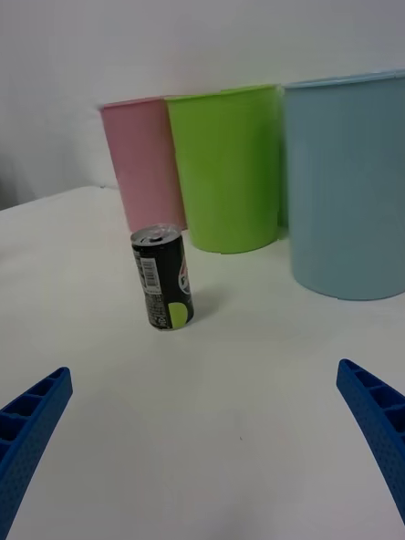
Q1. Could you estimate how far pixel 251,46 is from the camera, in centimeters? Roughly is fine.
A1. 53 centimeters

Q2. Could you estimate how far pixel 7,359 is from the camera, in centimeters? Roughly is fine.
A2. 37 centimeters

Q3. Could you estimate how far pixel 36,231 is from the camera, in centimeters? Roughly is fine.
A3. 75 centimeters

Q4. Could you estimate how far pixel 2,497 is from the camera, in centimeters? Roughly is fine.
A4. 9 centimeters

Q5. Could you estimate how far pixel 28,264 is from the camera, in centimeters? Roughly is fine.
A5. 59 centimeters

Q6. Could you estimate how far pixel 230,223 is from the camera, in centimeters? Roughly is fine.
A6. 51 centimeters

